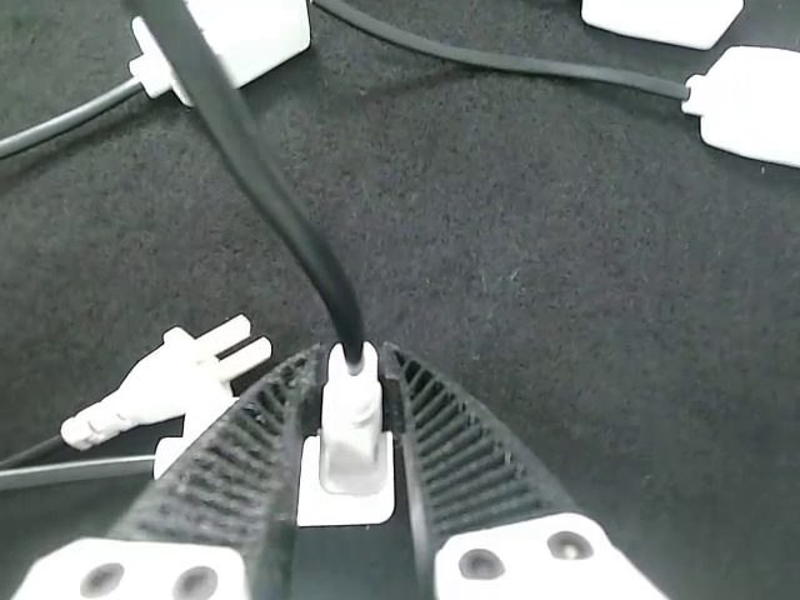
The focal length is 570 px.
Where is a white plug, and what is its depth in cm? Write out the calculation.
Location: (745, 100)
Opposite edges: (741, 46), (741, 154)
Apparent span = 154 - 46 = 108 px
Real span ~ 3.4 cm
Distance = focal length * real span / apparent span = 570 * 3.4 / 108 = 17.9 cm
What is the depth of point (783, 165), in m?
0.184
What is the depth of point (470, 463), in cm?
9.5
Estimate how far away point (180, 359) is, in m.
0.137
